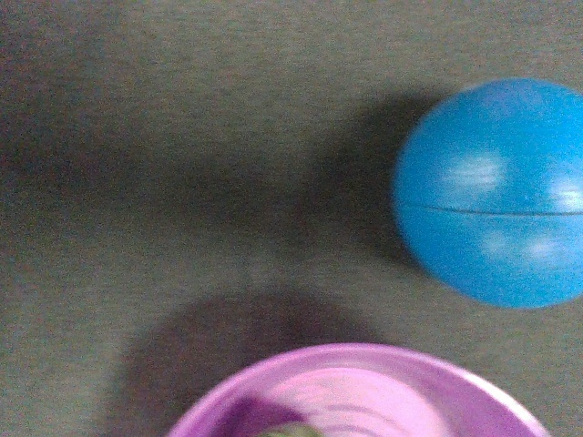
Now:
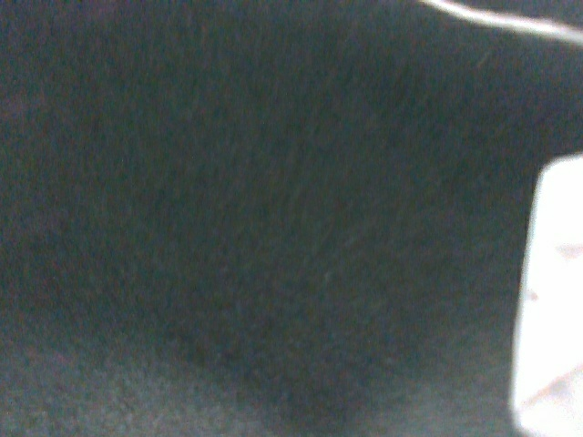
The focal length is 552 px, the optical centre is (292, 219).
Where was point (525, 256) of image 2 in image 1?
out of view
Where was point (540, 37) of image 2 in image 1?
out of view
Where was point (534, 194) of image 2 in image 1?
out of view
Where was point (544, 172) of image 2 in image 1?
out of view
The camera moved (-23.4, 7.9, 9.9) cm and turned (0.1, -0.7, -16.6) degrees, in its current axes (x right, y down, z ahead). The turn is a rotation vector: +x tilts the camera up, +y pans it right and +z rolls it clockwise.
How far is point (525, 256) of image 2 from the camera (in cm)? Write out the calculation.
Match in image 1: out of view, so can't triangulate
Depth: about 9.4 cm
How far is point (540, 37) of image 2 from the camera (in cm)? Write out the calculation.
Match in image 1: out of view, so can't triangulate
Depth: about 9.3 cm
